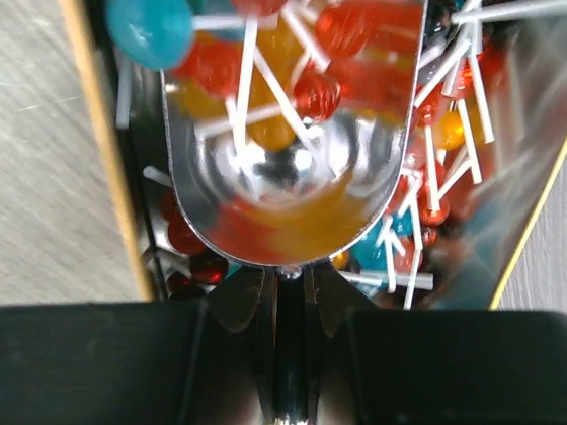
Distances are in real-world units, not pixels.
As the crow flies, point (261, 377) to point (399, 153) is 2.7 in.
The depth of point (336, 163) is 4.4 in.
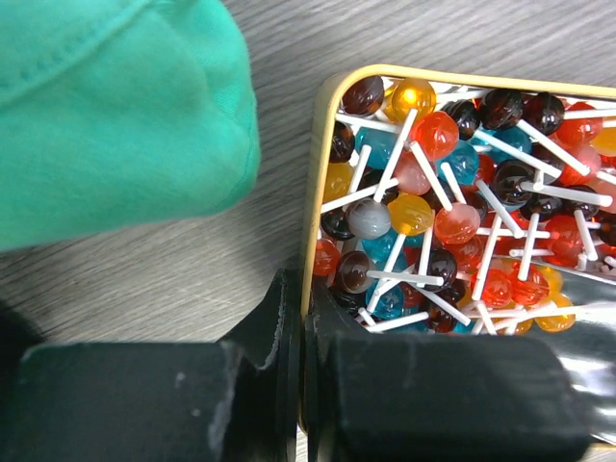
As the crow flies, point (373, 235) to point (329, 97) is 2.0 in.
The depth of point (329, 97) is 4.4 in.
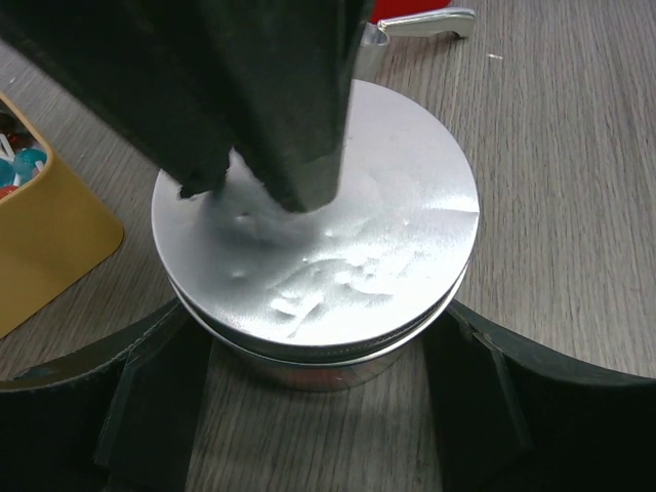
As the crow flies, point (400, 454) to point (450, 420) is 1.1 in.
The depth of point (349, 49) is 2.5 in.
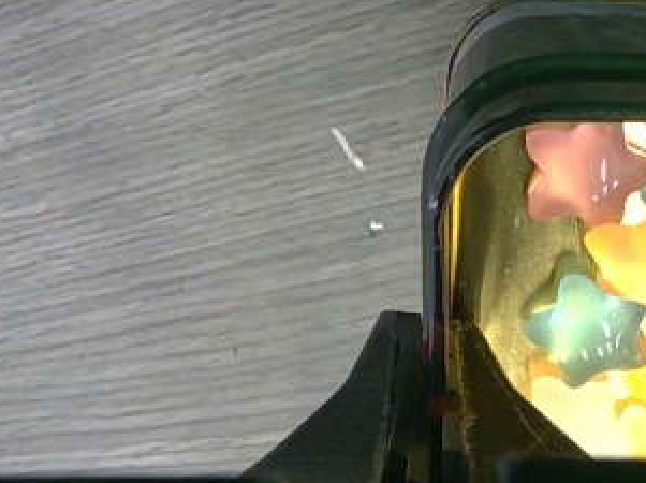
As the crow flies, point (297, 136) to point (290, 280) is 1.4 in.
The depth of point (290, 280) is 7.9 in.
